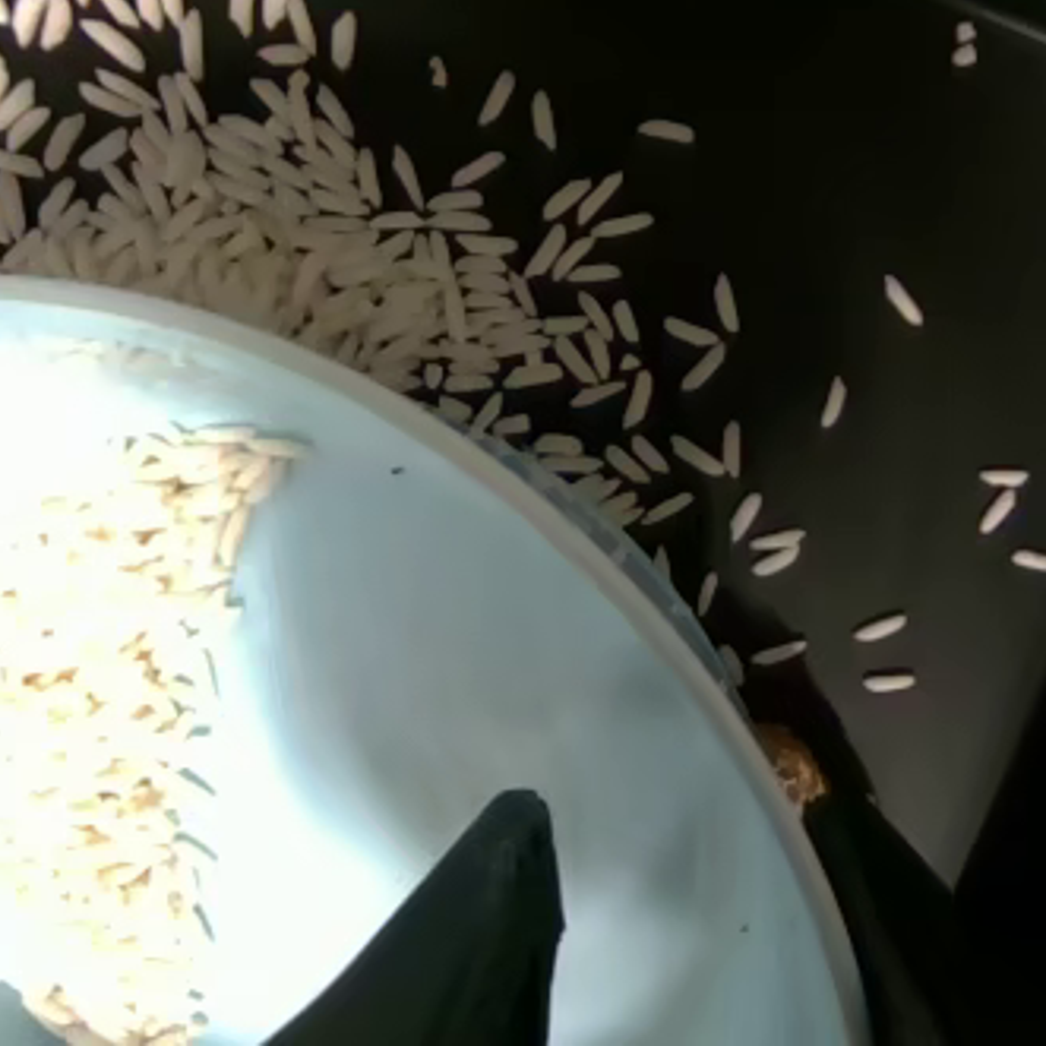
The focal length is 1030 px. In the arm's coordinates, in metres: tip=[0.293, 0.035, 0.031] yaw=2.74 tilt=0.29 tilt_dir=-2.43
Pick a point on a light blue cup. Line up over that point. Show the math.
Light blue cup: pixel (472, 662)
Going straight down, the gripper lands at: (654, 770)
Gap right in the picture ≈ -0.019 m
Gap up in the picture ≈ 0.009 m
Picture right, in the arm's axes = (cos(yaw), sin(yaw)) = (cos(2.74), sin(2.74)) = (-0.920, 0.391)
Picture up, in the arm's axes = (-sin(yaw), cos(yaw)) = (-0.391, -0.920)
Move = gap right × picture right + gap up × picture up = -0.019 × (-0.920, 0.391) + 0.009 × (-0.391, -0.920) = (0.014, -0.016) m
New position = tip + move = (0.293, 0.035) + (0.014, -0.016) = (0.307, 0.019) m
Distance to move = √(0.014² + (-0.016)²) = 0.021 m
Lined up before the move (within 0.02 m)? 0.021 ≥ 0.02, so no
